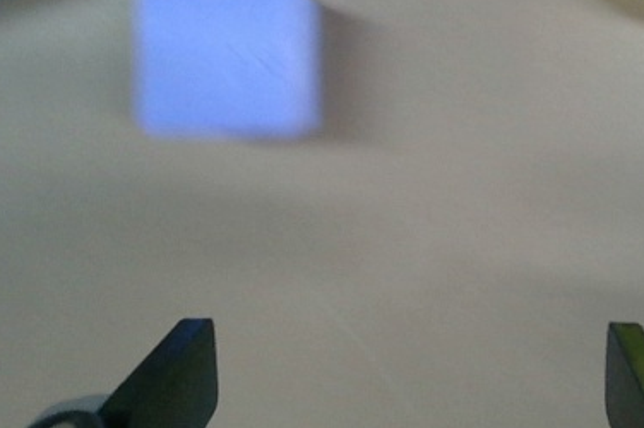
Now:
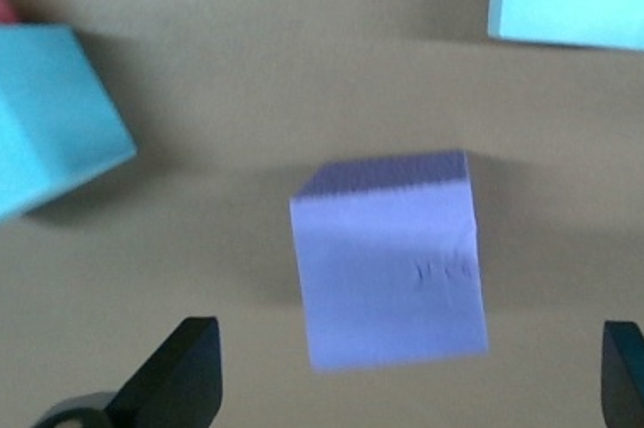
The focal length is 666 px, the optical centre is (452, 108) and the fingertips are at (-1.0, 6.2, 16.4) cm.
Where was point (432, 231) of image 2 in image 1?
[256, 29]
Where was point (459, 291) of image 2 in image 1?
[275, 81]
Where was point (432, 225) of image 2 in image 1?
[257, 23]
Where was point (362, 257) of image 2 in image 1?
[196, 43]
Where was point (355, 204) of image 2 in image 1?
out of view
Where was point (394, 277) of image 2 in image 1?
[221, 64]
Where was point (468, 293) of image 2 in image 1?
[282, 83]
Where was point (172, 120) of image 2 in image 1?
out of view
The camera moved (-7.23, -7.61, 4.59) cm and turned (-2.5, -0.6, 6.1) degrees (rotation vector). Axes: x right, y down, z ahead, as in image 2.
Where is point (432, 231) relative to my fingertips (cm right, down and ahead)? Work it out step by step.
Match in image 1: (256, 29)
Lens distortion: small
Without the rotation = (256, 29) rotated by (2.5, 0.6, -6.1) degrees = (254, 21)
Parallax in y = 21 − 231 = -210 px
Pixels from centre = 21 − 108 = -87 px
Depth = (focal length × move down − pixels from centre × move ahead) ÷ parallax = (666 × (-7.61) − (-87) × 4.59) ÷ (-210) = (-5068.26 − (-399.33)) ÷ (-210) = -4668.93 ÷ (-210) = 22.2 cm
Right of the camera = (x − centre x) × depth ÷ focal length = (432 − 452) × 22.2 ÷ 666 = -0.7 cm
Down from the camera = (y − centre y) × depth ÷ focal length = (231 − 108) × 22.2 ÷ 666 = 4.1 cm
From the fingertips = (right, down, depth) − fingertips = (-0.7, 4.1, 22.2) − (-1.0, 6.2, 16.4) = (0.3, -2.1, 5.8) cm
If I closed now, would that point be between the fingertips? no
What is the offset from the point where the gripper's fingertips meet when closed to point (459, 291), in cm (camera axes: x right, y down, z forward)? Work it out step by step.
Match in image 1: (275, 81)
Lens distortion: small
Without the rotation = (275, 81) rotated by (2.5, 0.6, -6.1) degrees = (279, 71)
Parallax in y = 71 − 291 = -220 px
Pixels from centre = 71 − 108 = -37 px
Depth = (focal length × move down − pixels from centre × move ahead) ÷ parallax = (666 × (-7.61) − (-37) × 4.59) ÷ (-220) = (-5068.26 − (-169.83)) ÷ (-220) = -4898.43 ÷ (-220) = 22.3 cm
Right of the camera = (x − centre x) × depth ÷ focal length = (459 − 452) × 22.3 ÷ 666 = 0.2 cm
Down from the camera = (y − centre y) × depth ÷ focal length = (291 − 108) × 22.3 ÷ 666 = 6.1 cm
From the fingertips = (right, down, depth) − fingertips = (0.2, 6.1, 22.3) − (-1.0, 6.2, 16.4) = (1.2, -0.1, 5.9) cm
If I closed now, would that point be between the fingertips? no
